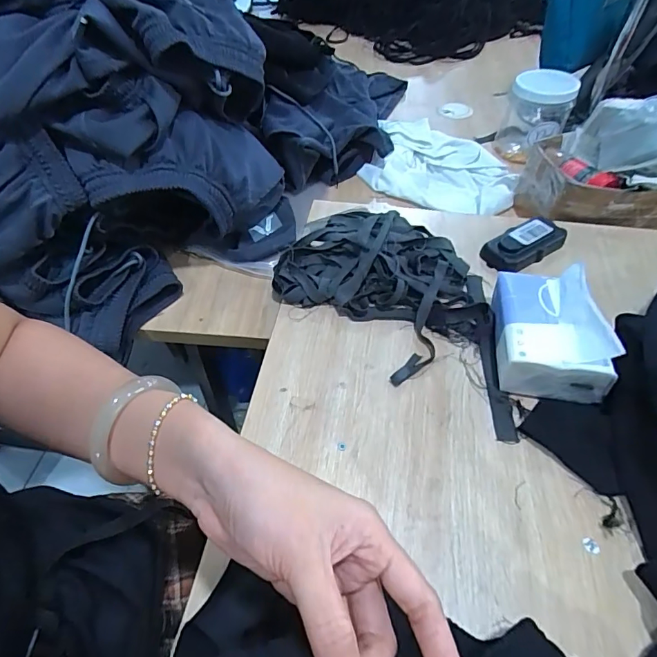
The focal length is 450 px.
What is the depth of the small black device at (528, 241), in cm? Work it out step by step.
Edge pixels: (486, 264), (562, 228)
Real size ≈ 10.6 cm
Size in pixels = √((562 - 486)² + (264 - 228)²) = 84 px
Distance = focal length × real size / size in pixels = 450 × 10.6 / 84 = 56.8 cm
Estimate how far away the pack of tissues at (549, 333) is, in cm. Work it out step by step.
Edge pixels: (575, 263), (574, 402)
Real size ≈ 13.8 cm
Size in pixels = √((575 - 574)² + (402 - 263)²) = 139 px
Distance = focal length × real size / size in pixels = 450 × 13.8 / 139 = 44.7 cm
